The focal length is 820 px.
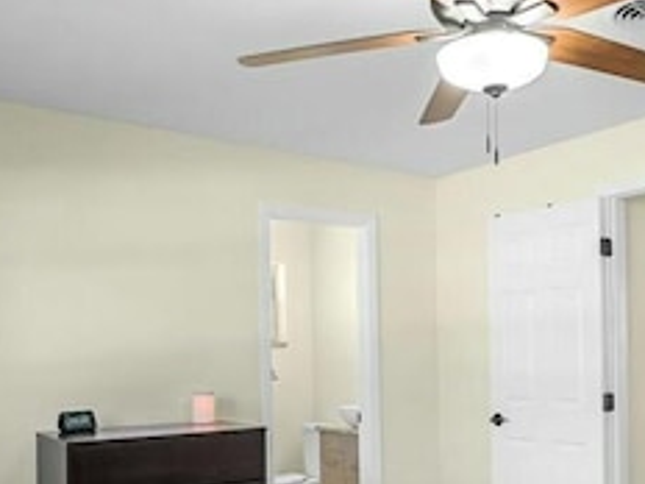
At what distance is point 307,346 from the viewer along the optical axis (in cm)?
632

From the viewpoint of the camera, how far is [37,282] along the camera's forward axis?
12.8 ft

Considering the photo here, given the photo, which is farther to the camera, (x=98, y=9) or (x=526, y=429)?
(x=526, y=429)

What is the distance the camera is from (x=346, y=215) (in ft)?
15.6

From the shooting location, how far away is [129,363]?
13.2ft

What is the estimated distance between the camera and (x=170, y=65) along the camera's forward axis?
336 centimetres

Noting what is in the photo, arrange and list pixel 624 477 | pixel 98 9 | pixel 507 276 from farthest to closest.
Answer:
pixel 507 276
pixel 624 477
pixel 98 9

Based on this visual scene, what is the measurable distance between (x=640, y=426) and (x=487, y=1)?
262 cm

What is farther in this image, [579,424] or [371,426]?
[371,426]

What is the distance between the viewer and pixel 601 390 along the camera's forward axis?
151 inches

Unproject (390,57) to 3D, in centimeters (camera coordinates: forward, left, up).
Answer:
(313, -27, 66)

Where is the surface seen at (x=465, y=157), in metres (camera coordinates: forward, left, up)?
(4.58, -0.81, 0.46)

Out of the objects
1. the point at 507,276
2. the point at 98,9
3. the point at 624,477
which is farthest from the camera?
the point at 507,276

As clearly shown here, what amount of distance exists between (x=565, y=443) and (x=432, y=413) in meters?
1.09

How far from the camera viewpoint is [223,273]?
4.34 metres

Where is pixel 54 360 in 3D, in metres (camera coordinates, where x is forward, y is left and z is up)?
(3.88, 1.15, -0.55)

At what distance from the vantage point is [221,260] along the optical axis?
4.34 metres

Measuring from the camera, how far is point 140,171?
4.20 m

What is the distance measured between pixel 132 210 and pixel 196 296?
0.50 m

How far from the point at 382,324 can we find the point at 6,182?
6.64 ft

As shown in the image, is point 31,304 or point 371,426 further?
point 371,426

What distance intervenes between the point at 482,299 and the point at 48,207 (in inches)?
89.7

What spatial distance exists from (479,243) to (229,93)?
1803mm
